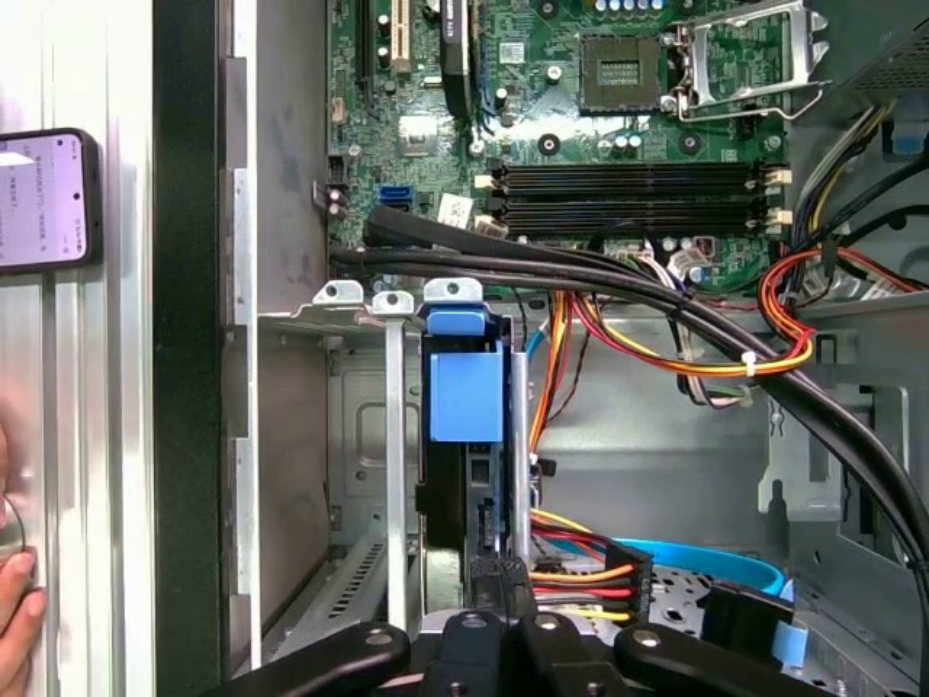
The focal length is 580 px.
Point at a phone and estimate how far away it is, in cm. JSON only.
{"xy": [47, 201], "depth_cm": 32.4}
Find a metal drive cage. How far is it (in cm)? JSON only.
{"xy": [397, 436], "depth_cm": 17.2}
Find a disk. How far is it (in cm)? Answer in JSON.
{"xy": [465, 479], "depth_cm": 17.3}
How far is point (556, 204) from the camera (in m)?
0.303
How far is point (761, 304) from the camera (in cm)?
26.8
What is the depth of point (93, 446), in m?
0.337
